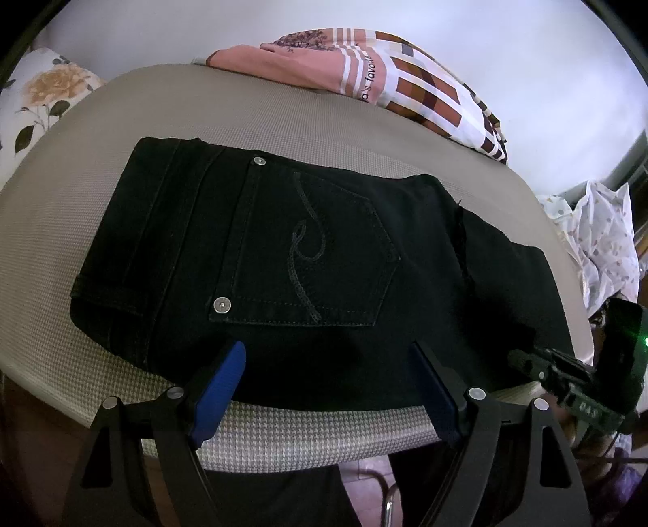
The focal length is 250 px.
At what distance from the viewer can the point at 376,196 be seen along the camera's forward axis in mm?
210

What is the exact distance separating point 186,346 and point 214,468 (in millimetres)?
75

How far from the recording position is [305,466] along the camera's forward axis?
4.51 inches

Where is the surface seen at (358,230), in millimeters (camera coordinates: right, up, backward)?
(25, 32, -184)

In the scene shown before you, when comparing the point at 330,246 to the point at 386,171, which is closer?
the point at 330,246

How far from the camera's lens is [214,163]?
0.499ft

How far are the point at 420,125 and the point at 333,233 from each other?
38.6 cm

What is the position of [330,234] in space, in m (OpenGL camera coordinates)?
(0.004, 0.027, -0.173)

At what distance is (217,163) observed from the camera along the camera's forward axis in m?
0.153

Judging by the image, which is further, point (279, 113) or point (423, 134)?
point (423, 134)

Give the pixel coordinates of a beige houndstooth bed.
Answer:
[60, 230]

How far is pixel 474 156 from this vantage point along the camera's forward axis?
454 millimetres

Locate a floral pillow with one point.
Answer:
(40,97)

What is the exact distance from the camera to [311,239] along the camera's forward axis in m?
0.165

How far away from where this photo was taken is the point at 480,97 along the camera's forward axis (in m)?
0.470

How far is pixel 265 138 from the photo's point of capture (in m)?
0.243

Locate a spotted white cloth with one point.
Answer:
(599, 239)

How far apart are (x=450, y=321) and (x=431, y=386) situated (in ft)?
0.399

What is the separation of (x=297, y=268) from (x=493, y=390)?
200 mm

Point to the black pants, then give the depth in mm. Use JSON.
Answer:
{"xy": [307, 260], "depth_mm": 158}

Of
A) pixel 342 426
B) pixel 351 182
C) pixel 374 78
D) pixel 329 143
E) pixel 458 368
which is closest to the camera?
pixel 342 426
